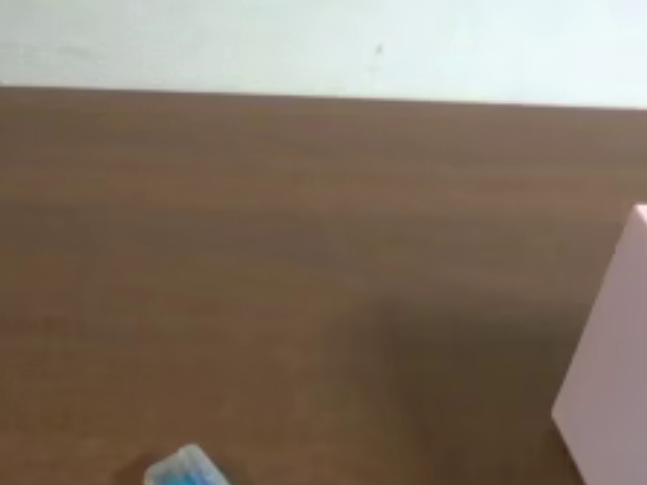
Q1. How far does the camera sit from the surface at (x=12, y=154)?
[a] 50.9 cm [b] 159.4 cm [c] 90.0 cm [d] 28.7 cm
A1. [a]

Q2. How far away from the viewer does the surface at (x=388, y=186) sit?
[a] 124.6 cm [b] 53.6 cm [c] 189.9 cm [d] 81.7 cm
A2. [b]

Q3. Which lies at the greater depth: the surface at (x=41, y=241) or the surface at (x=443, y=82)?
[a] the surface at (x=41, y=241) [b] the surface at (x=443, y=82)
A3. [b]

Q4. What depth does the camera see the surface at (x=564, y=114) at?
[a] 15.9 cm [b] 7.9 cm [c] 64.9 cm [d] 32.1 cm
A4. [c]

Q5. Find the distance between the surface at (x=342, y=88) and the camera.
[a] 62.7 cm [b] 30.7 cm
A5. [a]

